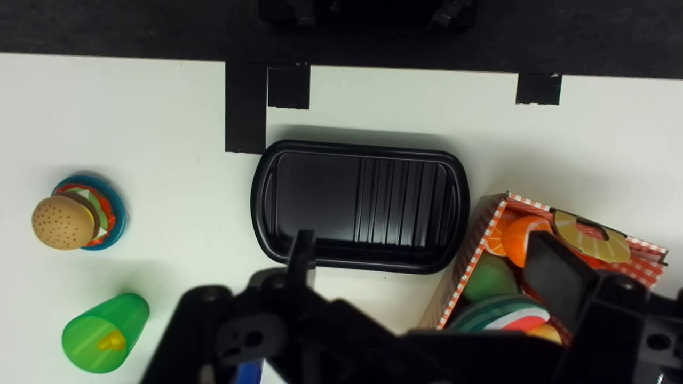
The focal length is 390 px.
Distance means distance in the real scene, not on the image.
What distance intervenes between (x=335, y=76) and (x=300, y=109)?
57 mm

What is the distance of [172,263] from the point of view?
0.523m

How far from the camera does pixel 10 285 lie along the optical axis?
53.8 centimetres

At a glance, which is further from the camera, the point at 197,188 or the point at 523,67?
the point at 523,67

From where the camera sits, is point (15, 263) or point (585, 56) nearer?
point (15, 263)

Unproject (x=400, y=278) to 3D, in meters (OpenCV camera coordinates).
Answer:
(0.076, 0.112, 0.513)

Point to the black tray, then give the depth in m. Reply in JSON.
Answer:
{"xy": [320, 200], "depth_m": 0.494}

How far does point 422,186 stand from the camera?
0.482 m

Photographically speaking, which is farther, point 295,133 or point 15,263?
point 15,263

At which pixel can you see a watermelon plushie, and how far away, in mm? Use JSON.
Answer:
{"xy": [499, 314], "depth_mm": 403}

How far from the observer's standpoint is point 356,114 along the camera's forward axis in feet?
1.542

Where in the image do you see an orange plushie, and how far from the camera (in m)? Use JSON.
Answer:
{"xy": [515, 242], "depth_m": 0.403}

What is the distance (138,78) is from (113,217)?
176 millimetres

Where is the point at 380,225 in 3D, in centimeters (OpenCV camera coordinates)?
(4.7, 4.2, 49.7)

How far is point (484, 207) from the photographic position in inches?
17.21

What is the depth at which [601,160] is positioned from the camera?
470mm

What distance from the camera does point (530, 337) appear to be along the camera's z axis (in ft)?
0.312

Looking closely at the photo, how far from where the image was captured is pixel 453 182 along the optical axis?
455mm

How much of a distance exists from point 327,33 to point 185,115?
752 mm
